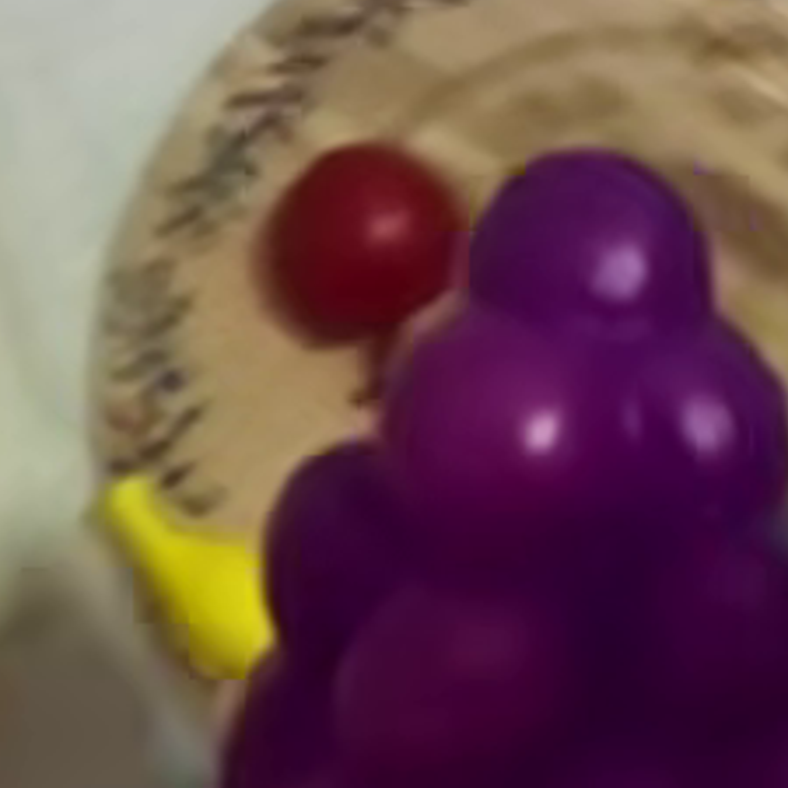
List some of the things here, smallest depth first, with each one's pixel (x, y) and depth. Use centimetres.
1. yellow toy banana: [208, 590]; 32.3 cm
2. red toy cherry: [369, 236]; 32.7 cm

